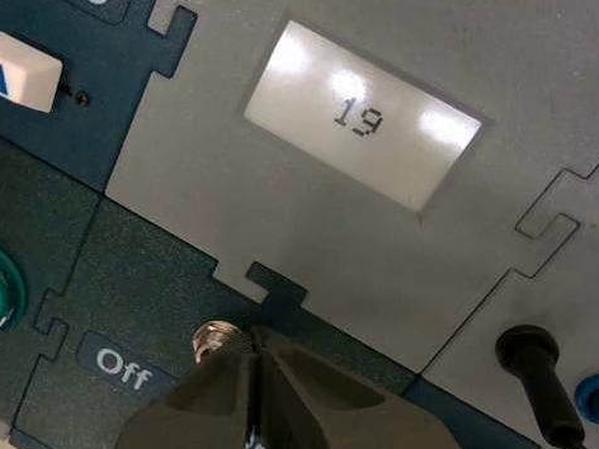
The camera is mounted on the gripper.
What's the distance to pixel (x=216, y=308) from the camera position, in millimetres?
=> 152 millimetres
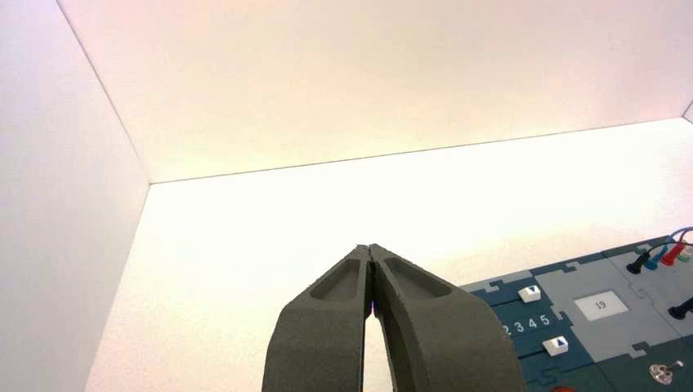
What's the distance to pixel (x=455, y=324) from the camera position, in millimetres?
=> 76 millimetres
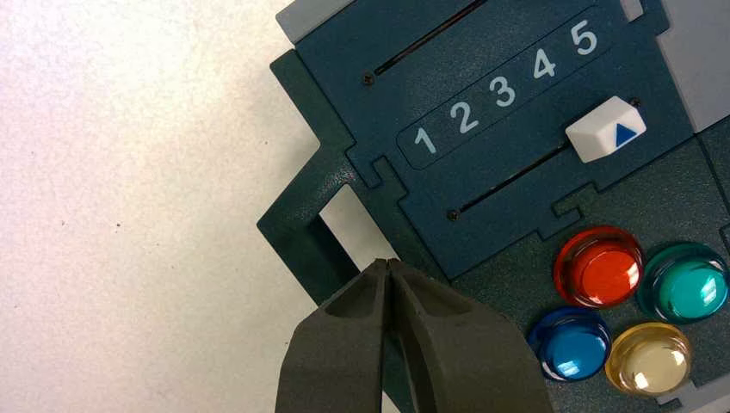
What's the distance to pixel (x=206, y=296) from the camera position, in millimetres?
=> 253 millimetres
